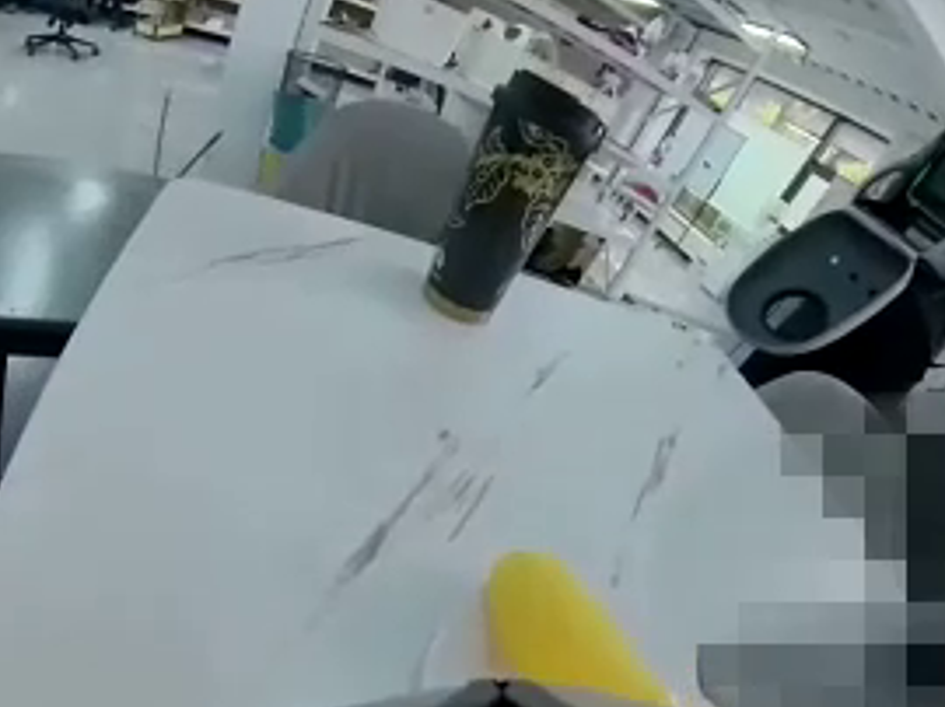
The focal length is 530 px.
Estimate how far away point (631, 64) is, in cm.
202.5
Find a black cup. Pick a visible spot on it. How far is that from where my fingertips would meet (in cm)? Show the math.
Where the fingertips would meet: pixel (525, 665), depth ≈ 11.0 cm
Black cup: pixel (509, 194), depth ≈ 36.2 cm
Ahead = object depth - fingertip depth = 36.2 - 11.0 = 25.2 cm
Right of the fingertips ≈ 0.6 cm
Down from the fingertips ≈ -21.8 cm
Straight-line distance = √(ahead² + right² + down²) = √(25.2² + 0.6² + (-21.8)²) = 33.3 cm
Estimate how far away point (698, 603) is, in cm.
31.4
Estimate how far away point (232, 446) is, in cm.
24.1
